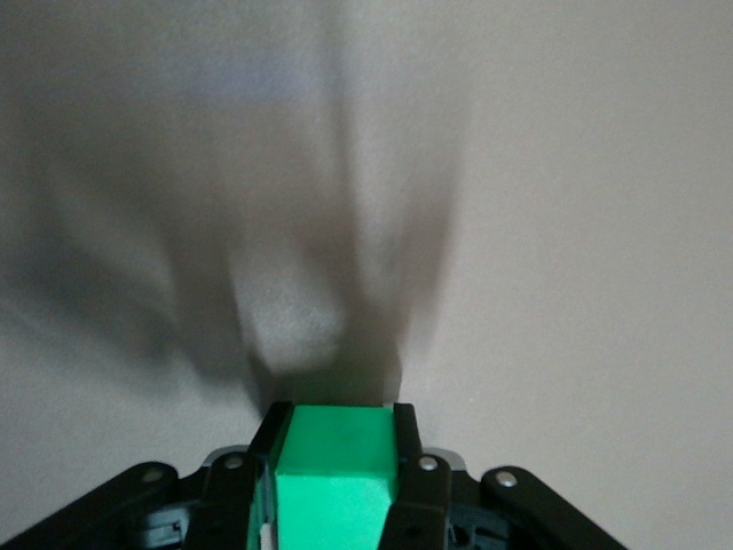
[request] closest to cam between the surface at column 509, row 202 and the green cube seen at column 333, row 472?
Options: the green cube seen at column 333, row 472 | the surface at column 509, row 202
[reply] the green cube seen at column 333, row 472
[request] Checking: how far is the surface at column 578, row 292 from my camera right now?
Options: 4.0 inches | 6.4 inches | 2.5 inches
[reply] 6.4 inches
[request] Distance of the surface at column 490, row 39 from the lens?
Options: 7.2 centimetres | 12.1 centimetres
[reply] 12.1 centimetres
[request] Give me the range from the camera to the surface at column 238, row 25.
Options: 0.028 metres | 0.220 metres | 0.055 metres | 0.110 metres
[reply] 0.110 metres
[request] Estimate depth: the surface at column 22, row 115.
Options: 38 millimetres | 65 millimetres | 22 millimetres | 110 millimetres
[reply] 110 millimetres
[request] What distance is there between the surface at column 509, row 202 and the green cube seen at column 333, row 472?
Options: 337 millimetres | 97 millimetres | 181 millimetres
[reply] 97 millimetres
